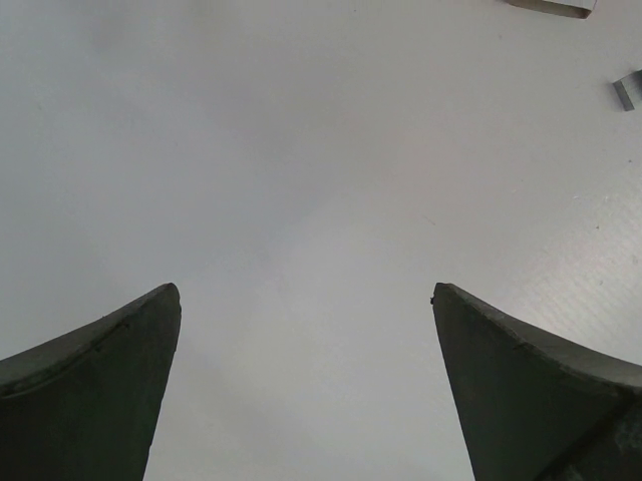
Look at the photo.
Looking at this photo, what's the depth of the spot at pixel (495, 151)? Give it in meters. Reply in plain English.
The spot at pixel (495, 151) appears at a camera distance of 0.241 meters.

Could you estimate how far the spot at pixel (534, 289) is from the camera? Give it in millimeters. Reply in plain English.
Looking through the camera, the spot at pixel (534, 289) is about 248 millimeters away.

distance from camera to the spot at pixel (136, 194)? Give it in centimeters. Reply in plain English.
The spot at pixel (136, 194) lies at roughly 28.3 centimeters from the camera.

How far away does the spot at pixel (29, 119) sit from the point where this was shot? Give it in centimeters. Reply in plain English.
The spot at pixel (29, 119) sits 28.8 centimeters from the camera.

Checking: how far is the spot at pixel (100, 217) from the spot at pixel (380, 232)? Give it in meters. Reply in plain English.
A string stretched from the spot at pixel (100, 217) to the spot at pixel (380, 232) would measure 0.187 meters.

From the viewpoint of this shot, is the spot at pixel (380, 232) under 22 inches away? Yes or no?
yes

